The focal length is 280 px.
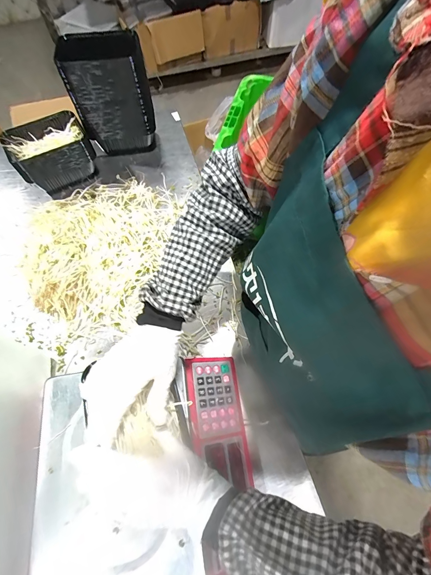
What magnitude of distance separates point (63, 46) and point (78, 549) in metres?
1.012

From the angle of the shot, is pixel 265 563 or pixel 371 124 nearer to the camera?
pixel 371 124

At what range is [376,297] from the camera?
0.186m

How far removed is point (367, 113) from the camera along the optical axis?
0.568 ft

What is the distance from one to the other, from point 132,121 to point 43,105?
3.205 ft

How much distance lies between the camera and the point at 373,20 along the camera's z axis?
169 millimetres

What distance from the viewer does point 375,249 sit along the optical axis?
0.177m

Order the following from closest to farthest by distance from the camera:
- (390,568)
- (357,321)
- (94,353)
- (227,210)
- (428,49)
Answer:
(428,49), (357,321), (390,568), (227,210), (94,353)

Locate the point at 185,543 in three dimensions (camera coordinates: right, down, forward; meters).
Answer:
(-0.038, 0.330, 0.364)

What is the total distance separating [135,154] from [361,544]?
0.947 m

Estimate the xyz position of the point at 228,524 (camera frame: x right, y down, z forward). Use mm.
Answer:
(13, 223, 264)

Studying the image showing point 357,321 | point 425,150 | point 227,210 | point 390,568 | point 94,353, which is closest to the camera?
point 425,150

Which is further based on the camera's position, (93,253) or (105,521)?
(93,253)

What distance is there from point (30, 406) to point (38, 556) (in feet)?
0.653

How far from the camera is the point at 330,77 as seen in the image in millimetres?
200

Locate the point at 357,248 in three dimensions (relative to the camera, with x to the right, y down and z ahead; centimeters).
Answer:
(9.4, -2.5, 18.7)

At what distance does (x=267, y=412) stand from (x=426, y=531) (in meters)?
0.318

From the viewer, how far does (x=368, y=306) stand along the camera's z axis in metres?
0.192

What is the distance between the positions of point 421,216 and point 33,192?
92.5 cm

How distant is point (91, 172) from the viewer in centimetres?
81.7

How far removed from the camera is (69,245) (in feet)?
2.096

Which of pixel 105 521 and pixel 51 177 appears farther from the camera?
pixel 51 177

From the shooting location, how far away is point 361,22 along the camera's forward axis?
171 mm
